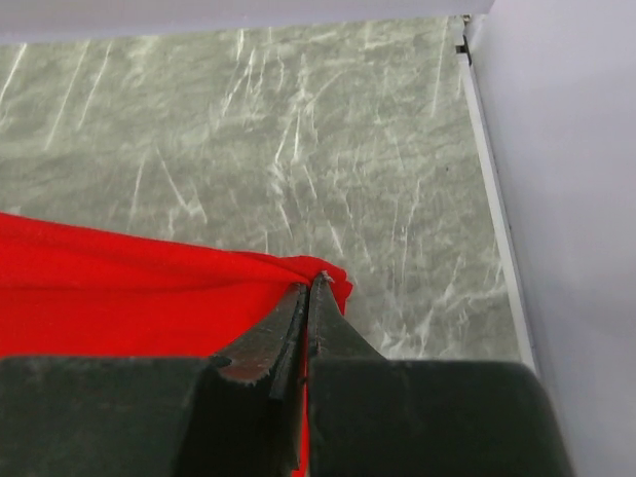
How far into the scene is point (54, 114), counting from the camera? Roughly is fine. Spell it out.
two hundred ninety millimetres
Point (49, 52) — depth? Roughly is fine. Spell it out.
three hundred two millimetres
Where along the depth axis is point (586, 310), counting from the camera? Roughly is fine. Spell it out.
two hundred thirty-six millimetres
Can you tell me which is farther away, point (216, 82) or point (480, 353)?
point (216, 82)
What distance separates point (49, 52) from point (54, 114)? Roughly is fine. Spell it out.
fifty-two millimetres
Please report the distance between the lens and point (468, 139). Roughly is fine. Spell it out.
two hundred ninety-four millimetres
What depth would a depth sensor at the camera report for point (35, 123)? Roughly is fine. Spell it out.
two hundred eighty-eight millimetres
